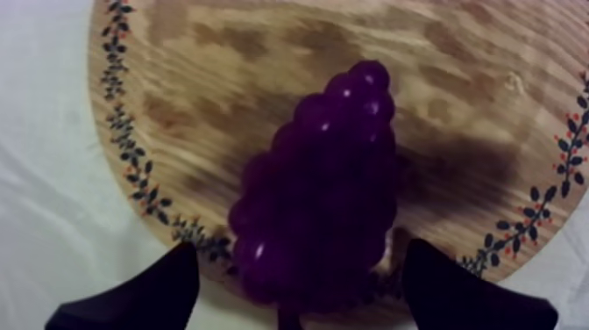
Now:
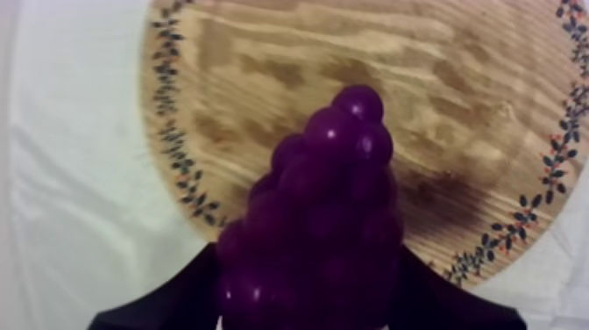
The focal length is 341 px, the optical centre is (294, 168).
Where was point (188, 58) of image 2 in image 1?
[138, 32]
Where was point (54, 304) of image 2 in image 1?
[24, 306]
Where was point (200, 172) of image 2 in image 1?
[150, 163]
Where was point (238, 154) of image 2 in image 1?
[192, 140]
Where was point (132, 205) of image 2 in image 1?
[86, 201]
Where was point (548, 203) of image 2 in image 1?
[563, 196]
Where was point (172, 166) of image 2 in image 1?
[121, 157]
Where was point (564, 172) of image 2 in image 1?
[582, 159]
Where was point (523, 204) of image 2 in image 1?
[535, 198]
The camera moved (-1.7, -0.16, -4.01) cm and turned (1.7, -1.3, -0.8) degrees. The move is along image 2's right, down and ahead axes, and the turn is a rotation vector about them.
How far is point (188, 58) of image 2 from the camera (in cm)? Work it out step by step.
Same point in image 1: (138, 32)
Lens distortion: too large to triangulate
Estimated depth ≈ 23.6 cm
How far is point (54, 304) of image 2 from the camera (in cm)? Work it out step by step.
Same point in image 1: (24, 306)
Lens distortion: too large to triangulate
Estimated depth ≈ 35.4 cm
